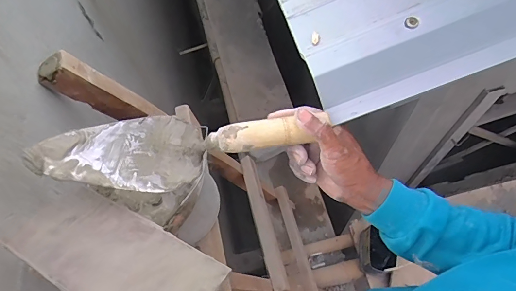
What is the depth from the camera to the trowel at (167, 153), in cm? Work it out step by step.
Edges: (29, 168), (314, 137)
Physical size across the line of sight: about 32.7 cm
Size in pixels = sqrt((314 - 29)^2 + (168 - 137)^2) = 287 px
Focal length: about 350 px
Distance from the camera = focal length * physical size / size in pixels = 350 * 32.7 / 287 = 39.9 cm
